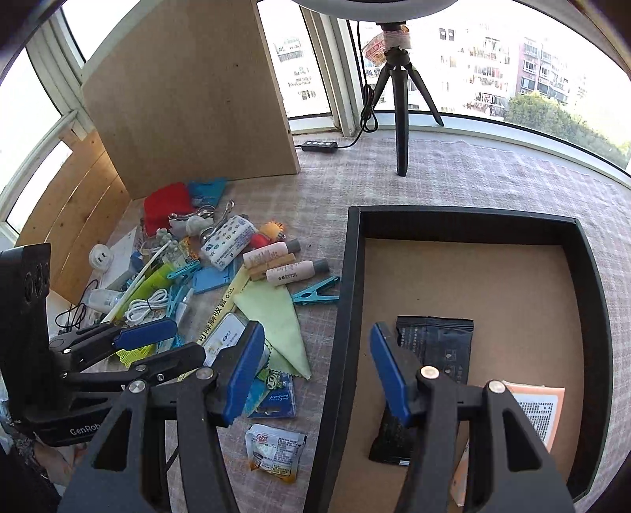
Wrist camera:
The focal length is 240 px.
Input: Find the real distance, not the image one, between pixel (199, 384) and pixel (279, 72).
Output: 49.4cm
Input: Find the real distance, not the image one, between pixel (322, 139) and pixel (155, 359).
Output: 43.3cm
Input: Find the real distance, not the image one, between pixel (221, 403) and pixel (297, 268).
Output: 20.6cm
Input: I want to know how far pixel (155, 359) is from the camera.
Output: 11.7cm
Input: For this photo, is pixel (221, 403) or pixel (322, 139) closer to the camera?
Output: pixel (221, 403)
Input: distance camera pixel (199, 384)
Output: 6.7cm
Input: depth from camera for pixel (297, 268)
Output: 26.6cm
